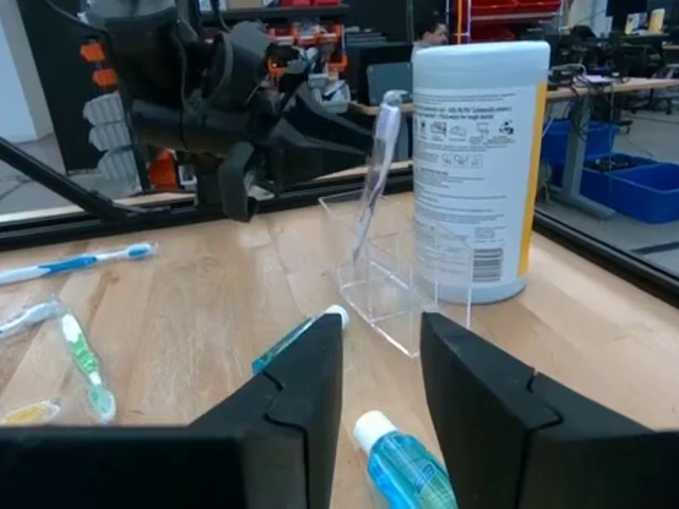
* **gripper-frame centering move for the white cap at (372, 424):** right: 1.1 centimetres, then down: 13.6 centimetres
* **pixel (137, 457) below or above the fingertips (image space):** below
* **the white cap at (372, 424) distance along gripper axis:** 12.5 centimetres
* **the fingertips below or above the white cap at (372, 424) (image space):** above
